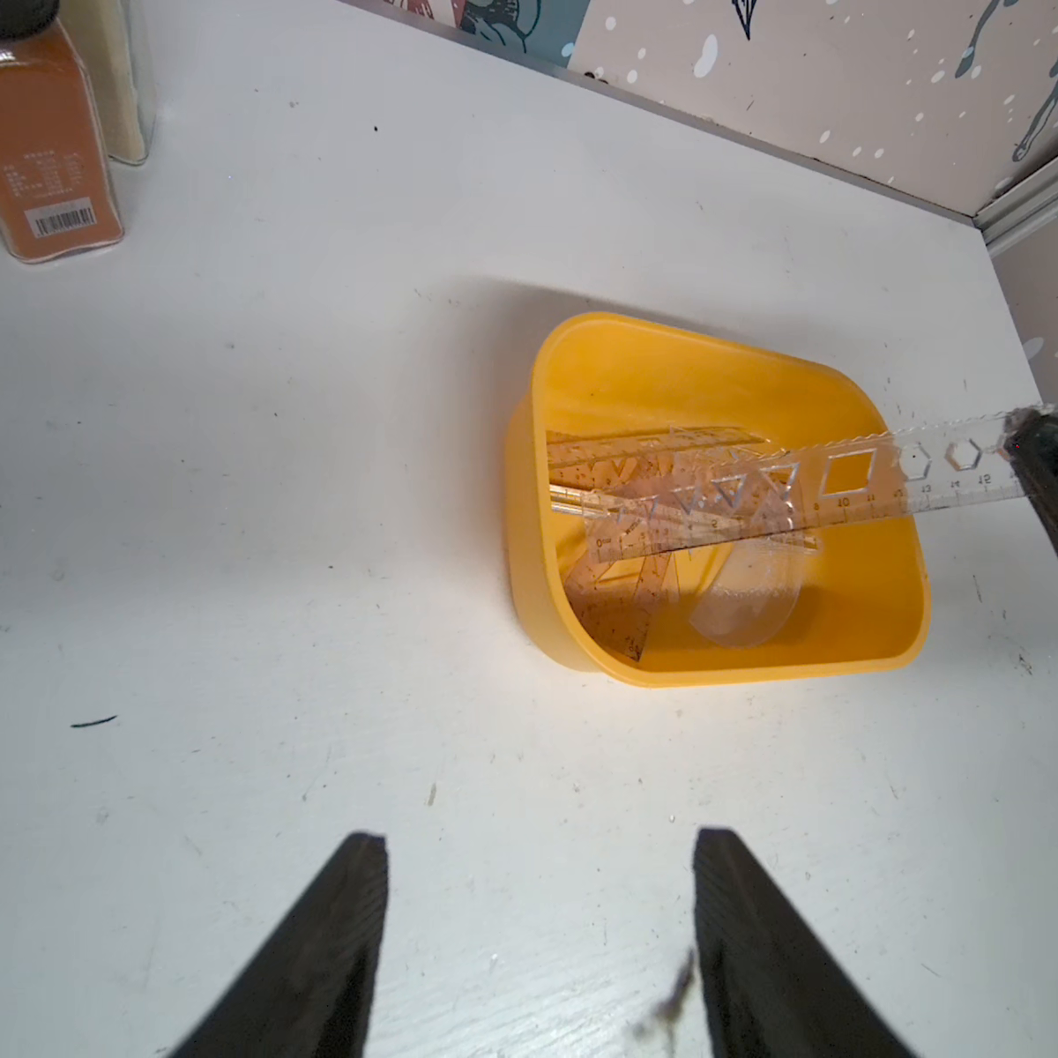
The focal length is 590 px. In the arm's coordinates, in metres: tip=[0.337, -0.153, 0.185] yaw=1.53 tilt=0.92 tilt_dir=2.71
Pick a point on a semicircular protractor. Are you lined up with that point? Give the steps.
Semicircular protractor: pixel (745, 601)
Where the gripper would land if lowered straight down: (354, 794)
Gap right in the picture ≈ 0.214 m
Gap up in the picture ≈ 0.093 m
Picture right, in the arm's axes = (cos(yaw), sin(yaw)) = (cos(1.53), sin(1.53)) = (0.041, 0.999)
Picture up, in the arm's axes = (-sin(yaw), cos(yaw)) = (-0.999, 0.041)
Move = gap right · picture right + gap up · picture up = 0.214 · (0.041, 0.999) + 0.093 · (-0.999, 0.041) = (-0.084, 0.218) m
Target = tip + move = (0.337, -0.153) + (-0.084, 0.218) = (0.253, 0.065) m
Distance to move = √((-0.084)² + 0.218²) = 0.234 m
Lined up (within 0.02 m)? 0.234 ≥ 0.02, so no
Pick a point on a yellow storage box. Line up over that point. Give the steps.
Yellow storage box: pixel (696, 346)
Where the gripper would land if lowered straight down: (354, 794)
Gap right in the picture ≈ 0.143 m
Gap up in the picture ≈ 0.202 m
Picture right, in the arm's axes = (cos(yaw), sin(yaw)) = (cos(1.53), sin(1.53)) = (0.041, 0.999)
Picture up, in the arm's axes = (-sin(yaw), cos(yaw)) = (-0.999, 0.041)
Move = gap right · picture right + gap up · picture up = 0.143 · (0.041, 0.999) + 0.202 · (-0.999, 0.041) = (-0.196, 0.151) m
Target = tip + move = (0.337, -0.153) + (-0.196, 0.151) = (0.141, -0.002) m
Distance to move = √((-0.196)² + 0.151²) = 0.247 m
Lined up before the move (within 0.02 m)? 0.247 ≥ 0.02, so no
